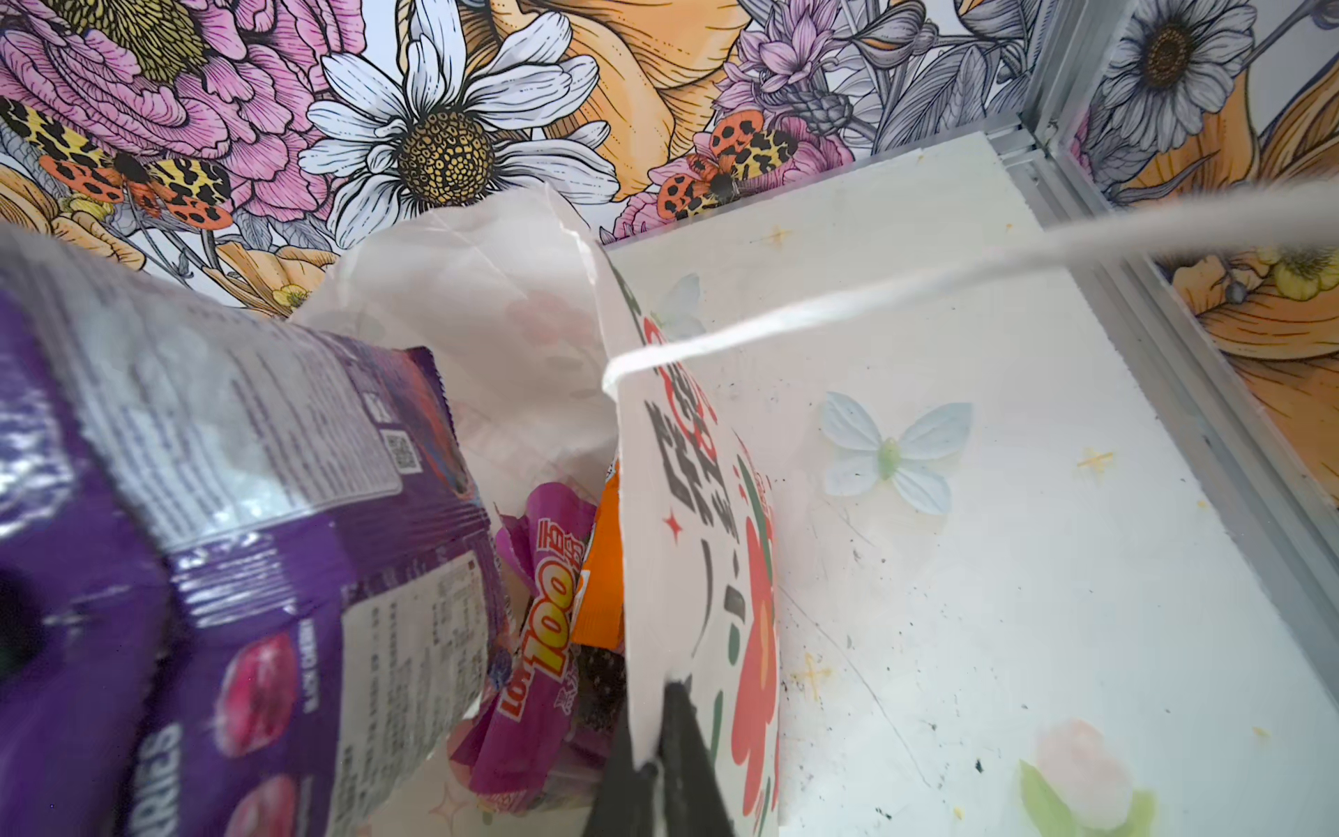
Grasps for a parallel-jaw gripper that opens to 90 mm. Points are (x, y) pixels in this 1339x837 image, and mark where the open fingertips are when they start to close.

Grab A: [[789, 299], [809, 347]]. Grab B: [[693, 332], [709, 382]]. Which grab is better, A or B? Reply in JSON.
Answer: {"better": "A", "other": "slips"}

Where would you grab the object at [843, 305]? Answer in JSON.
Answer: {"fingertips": [[773, 302], [784, 347]]}

